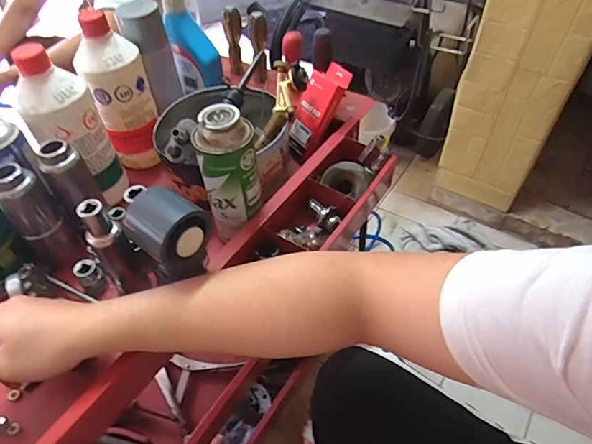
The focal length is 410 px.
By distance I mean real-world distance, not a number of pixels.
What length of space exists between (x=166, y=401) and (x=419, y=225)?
38.92 inches

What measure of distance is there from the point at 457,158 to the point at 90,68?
3.794 feet

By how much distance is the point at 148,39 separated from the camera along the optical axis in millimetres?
584

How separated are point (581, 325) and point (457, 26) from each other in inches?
61.50

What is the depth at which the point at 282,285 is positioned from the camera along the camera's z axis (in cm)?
36.2

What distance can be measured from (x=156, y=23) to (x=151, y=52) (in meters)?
0.04

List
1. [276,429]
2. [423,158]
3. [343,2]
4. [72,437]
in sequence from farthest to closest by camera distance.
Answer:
[423,158] → [343,2] → [276,429] → [72,437]

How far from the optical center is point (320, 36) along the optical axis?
60.3 centimetres

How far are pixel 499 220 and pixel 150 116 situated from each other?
1.24m

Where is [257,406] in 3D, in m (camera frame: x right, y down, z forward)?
(-0.093, 0.436, 0.959)

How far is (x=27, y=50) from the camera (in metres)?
0.46

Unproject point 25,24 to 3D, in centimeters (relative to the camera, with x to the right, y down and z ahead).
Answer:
(-90.8, -66.1, 133.1)

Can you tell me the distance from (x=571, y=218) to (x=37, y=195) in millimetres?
1507

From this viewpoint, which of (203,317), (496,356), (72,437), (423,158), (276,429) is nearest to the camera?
(496,356)

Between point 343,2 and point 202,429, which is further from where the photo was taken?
point 343,2

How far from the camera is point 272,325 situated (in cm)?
35.4

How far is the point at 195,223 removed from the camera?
1.182 feet

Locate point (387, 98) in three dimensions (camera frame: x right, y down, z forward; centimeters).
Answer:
(33.8, -46.2, 156.2)

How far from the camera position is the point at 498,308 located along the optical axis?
0.27 metres

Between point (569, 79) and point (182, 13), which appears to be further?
point (569, 79)

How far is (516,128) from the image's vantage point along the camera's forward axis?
1.20 metres

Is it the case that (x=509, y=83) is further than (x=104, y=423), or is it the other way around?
(x=509, y=83)

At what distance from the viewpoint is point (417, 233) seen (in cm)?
136.5
